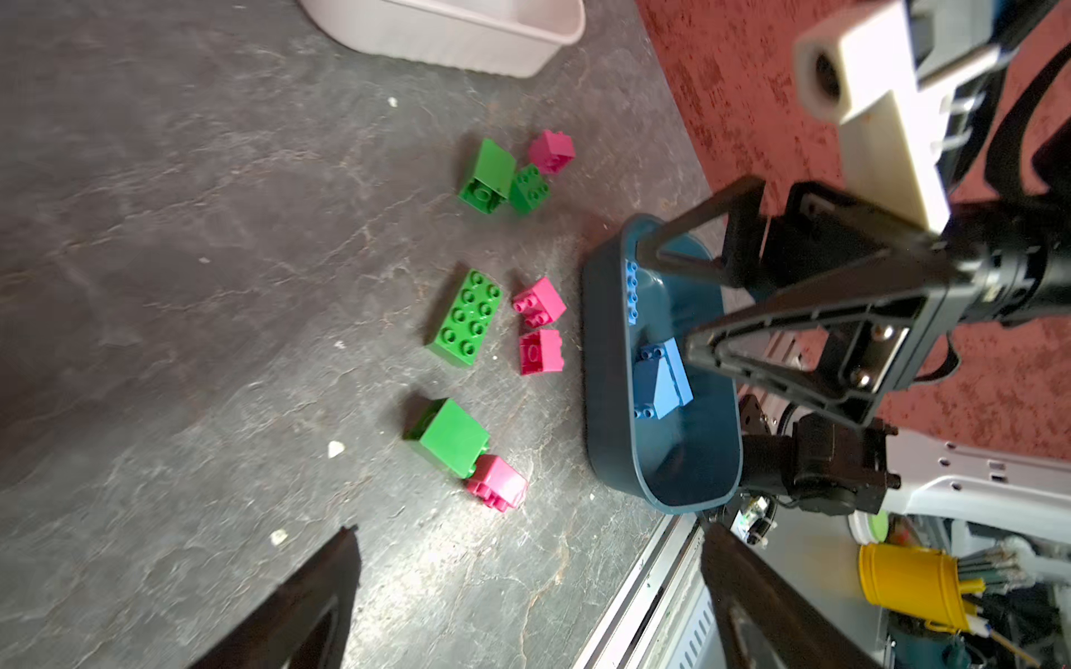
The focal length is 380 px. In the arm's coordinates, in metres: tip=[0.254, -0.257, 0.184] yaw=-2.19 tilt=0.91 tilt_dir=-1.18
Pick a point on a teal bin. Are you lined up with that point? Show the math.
Teal bin: at (597, 358)
Going straight down, the gripper lands at: (365, 486)
Gap right in the picture ≈ 0.176 m
Gap up in the picture ≈ 0.090 m
Picture right, in the arm's axes = (cos(yaw), sin(yaw)) = (cos(-2.19), sin(-2.19)) = (-0.580, -0.814)
Picture up, in the arm's axes = (-sin(yaw), cos(yaw)) = (0.814, -0.580)
Move = gap right × picture right + gap up × picture up = 0.176 × (-0.580, -0.814) + 0.090 × (0.814, -0.580) = (-0.029, -0.195) m
Target = tip + move = (0.254, -0.257) + (-0.029, -0.195) = (0.225, -0.452) m
Distance to move = √((-0.029)² + (-0.195)²) = 0.197 m
Lined up (within 0.02 m)? 0.197 ≥ 0.02, so no
